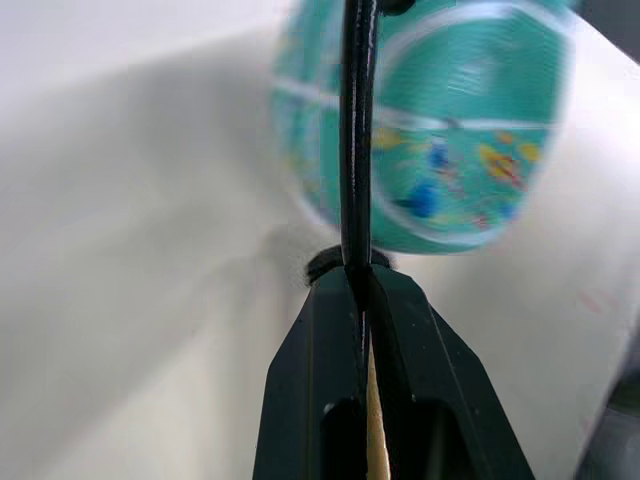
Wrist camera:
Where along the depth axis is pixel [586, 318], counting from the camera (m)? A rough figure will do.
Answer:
approximately 0.28 metres
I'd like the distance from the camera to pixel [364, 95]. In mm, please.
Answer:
approximately 83 millimetres
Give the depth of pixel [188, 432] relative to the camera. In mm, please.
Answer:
approximately 173 millimetres
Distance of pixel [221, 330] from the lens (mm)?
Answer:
approximately 198 millimetres
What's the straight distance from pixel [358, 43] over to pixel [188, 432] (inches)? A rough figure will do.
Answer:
approximately 7 inches
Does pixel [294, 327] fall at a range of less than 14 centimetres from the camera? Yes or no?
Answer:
yes
